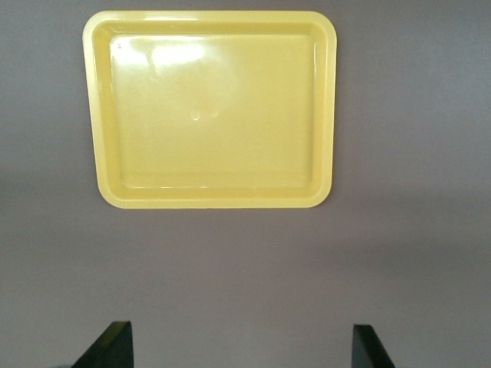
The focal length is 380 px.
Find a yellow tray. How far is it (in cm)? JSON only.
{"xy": [100, 107], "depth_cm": 51.1}
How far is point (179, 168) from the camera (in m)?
0.557
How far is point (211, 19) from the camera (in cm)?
49.1
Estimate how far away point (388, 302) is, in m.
0.609
